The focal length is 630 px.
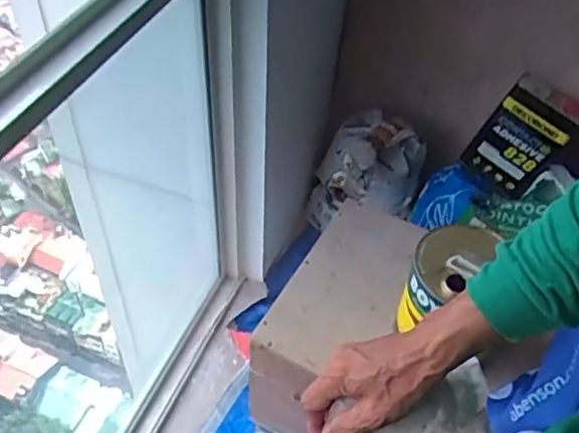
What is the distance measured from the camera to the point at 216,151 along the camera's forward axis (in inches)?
54.43

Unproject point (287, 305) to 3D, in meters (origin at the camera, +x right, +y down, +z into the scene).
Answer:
(-0.003, 0.155, 1.086)

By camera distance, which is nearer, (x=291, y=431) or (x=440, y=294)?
(x=440, y=294)

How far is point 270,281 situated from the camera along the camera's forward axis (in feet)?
5.16

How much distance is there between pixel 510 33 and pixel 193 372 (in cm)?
104.4

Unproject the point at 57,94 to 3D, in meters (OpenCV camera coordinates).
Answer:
(-0.259, -0.136, 0.694)

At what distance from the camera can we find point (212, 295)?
151.5cm

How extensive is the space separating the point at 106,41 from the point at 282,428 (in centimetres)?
82.1

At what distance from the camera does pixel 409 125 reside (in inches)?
57.74

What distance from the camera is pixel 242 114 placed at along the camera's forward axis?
1.37m

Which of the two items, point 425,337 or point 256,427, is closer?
point 425,337

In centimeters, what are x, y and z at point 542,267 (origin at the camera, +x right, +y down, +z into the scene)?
(19.4, 3.9, 48.5)

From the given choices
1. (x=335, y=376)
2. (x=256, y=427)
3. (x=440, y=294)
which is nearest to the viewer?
(x=335, y=376)

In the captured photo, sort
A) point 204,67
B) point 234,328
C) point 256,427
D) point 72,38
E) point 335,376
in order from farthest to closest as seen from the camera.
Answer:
point 234,328
point 256,427
point 204,67
point 72,38
point 335,376

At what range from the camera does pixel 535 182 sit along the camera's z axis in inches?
55.27

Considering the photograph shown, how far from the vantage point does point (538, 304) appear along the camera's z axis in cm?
49.0

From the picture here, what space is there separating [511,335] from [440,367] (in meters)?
0.06

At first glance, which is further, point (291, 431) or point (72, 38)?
point (291, 431)

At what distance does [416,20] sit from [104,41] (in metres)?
0.86

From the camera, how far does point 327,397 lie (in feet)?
1.80

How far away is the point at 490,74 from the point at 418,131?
199 millimetres

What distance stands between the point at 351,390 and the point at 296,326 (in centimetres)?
54.3

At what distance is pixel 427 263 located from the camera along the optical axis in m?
0.92
